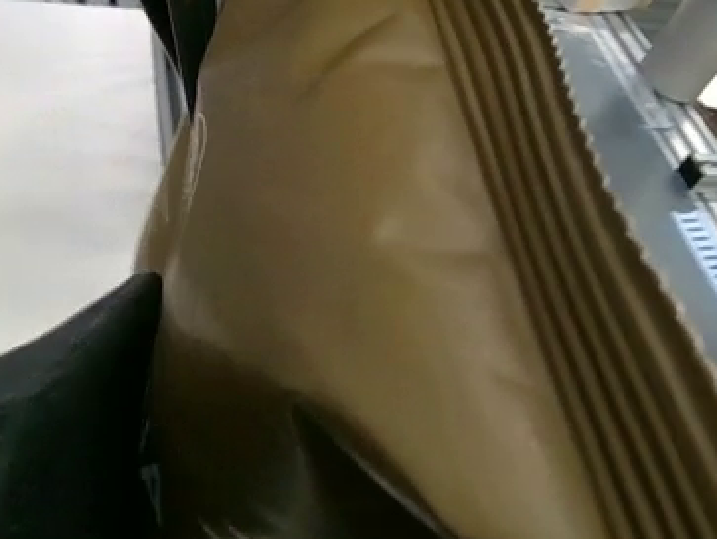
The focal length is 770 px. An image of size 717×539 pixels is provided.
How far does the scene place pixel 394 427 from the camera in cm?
7.2

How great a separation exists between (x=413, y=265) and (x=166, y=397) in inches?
1.88

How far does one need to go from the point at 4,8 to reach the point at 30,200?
223 millimetres

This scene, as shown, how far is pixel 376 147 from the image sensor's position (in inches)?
3.08

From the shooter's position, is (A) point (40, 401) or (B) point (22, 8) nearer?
(A) point (40, 401)

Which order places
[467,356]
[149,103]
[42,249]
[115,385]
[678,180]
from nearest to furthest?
[467,356] → [115,385] → [42,249] → [149,103] → [678,180]

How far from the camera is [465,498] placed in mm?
66

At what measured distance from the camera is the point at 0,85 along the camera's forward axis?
616 millimetres

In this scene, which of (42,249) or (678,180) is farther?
(678,180)

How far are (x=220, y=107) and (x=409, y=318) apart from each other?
43 millimetres

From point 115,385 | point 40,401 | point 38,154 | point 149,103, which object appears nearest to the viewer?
point 40,401

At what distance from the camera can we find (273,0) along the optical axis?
0.10 m

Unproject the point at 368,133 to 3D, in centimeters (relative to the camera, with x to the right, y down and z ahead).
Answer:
(0.1, -1.4, 7.8)

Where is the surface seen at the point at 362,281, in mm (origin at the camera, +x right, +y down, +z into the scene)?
(0, 1, 78)

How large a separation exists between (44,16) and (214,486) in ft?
2.24

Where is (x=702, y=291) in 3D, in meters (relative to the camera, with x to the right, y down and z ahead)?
(0.316, 0.019, 0.711)

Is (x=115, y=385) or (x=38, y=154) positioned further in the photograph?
(x=38, y=154)

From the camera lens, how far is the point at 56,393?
9.5 centimetres

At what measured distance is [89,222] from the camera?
56.5 cm

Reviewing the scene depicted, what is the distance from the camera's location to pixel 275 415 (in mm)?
84

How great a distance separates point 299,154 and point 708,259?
74.0 cm

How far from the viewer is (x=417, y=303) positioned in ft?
0.24
